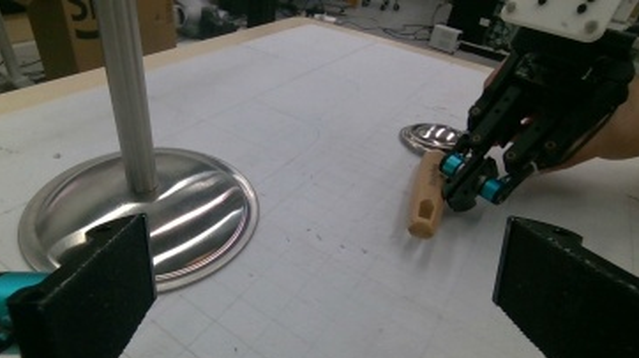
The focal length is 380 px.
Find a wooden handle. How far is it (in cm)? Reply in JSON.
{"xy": [428, 203], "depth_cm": 25.8}
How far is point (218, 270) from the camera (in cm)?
22.6
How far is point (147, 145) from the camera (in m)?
0.228
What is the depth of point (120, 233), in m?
0.077
